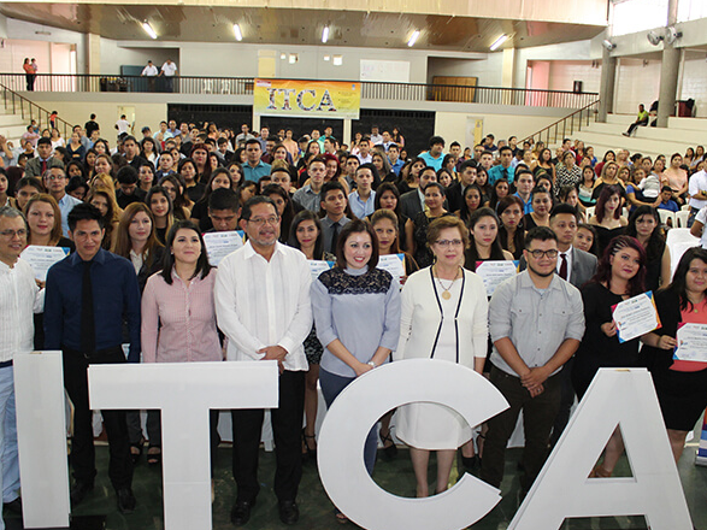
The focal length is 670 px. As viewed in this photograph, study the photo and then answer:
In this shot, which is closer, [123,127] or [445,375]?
[445,375]

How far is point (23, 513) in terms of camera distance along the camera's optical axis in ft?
12.0

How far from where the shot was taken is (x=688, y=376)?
12.9ft

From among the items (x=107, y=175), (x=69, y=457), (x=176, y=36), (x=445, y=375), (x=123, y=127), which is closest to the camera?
(x=445, y=375)

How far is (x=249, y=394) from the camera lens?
3.45m

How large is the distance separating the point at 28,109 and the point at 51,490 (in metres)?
24.2

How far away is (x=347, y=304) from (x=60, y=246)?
2.33 metres

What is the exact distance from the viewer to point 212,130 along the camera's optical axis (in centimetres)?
1631

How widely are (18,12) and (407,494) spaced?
27.0 meters

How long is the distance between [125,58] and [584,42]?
20.7 m

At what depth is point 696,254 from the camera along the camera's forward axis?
12.7ft

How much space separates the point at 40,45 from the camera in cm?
2930

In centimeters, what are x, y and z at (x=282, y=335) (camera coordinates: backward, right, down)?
(-382, -41, 40)

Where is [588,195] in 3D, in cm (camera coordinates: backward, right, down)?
(-958, 340, -100)

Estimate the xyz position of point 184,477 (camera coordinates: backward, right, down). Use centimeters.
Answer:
(-348, -88, 111)

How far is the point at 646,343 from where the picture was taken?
13.2 feet

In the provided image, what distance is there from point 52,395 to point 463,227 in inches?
95.1

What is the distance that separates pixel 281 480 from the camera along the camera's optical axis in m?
3.88

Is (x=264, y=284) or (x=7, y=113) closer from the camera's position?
(x=264, y=284)

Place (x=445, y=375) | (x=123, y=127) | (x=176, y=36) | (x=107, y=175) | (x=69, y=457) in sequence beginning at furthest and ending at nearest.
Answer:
(x=176, y=36) > (x=123, y=127) > (x=107, y=175) > (x=69, y=457) > (x=445, y=375)

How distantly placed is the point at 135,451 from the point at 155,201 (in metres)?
1.85

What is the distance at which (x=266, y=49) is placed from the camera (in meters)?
29.9

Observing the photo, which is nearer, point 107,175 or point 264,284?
point 264,284
